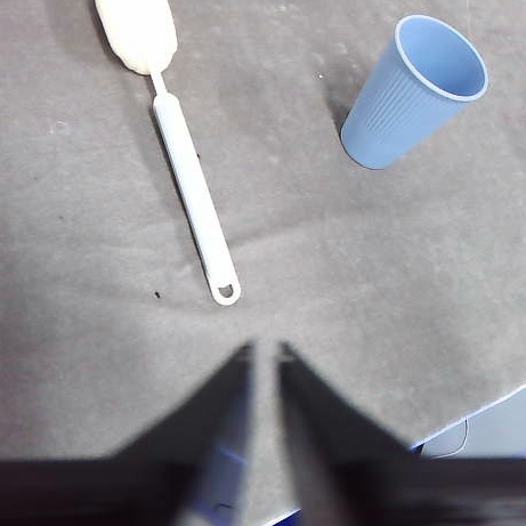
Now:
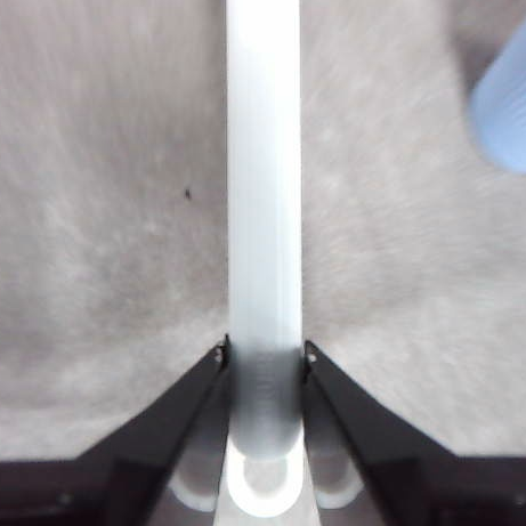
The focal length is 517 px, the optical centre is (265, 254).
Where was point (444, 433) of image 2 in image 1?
[341, 285]
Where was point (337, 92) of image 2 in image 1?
[273, 119]
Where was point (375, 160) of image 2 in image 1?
[296, 153]
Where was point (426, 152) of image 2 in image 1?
[321, 152]
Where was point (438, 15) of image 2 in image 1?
[321, 91]
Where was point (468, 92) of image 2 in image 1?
[339, 128]
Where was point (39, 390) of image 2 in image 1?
[124, 242]
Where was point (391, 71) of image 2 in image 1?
[300, 113]
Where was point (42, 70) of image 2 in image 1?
[119, 88]
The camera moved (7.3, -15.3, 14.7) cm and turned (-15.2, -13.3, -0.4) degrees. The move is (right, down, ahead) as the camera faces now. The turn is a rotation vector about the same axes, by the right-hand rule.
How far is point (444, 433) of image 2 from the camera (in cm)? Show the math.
Match in image 1: (341, 285)
Lens distortion: small
Without the rotation = (341, 285) rotated by (15.2, 13.3, 0.4) degrees = (474, 144)
Shift in y = 144 - 433 = -289 px
Pixels from centre = 144 - 254 = -110 px
Depth = (focal length * move down - pixels from centre * move ahead) / shift = (517 * (-15.3) - (-110) * 14.7) / (-289) = (-7910.1 - (-1617)) / (-289) = -6293.1 / (-289) = 21.8 cm
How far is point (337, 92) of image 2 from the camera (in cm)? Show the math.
Match in image 1: (273, 119)
Lens distortion: small
Without the rotation = (273, 119) rotated by (15.2, 13.3, 0.4) degrees = (406, -50)
Shift in y = -50 - 92 = -142 px
Pixels from centre = -50 - 254 = -304 px
Depth = (focal length * move down - pixels from centre * move ahead) / shift = (517 * (-15.3) - (-304) * 14.7) / (-142) = (-7910.1 - (-4468.8)) / (-142) = -3441.3 / (-142) = 24.2 cm
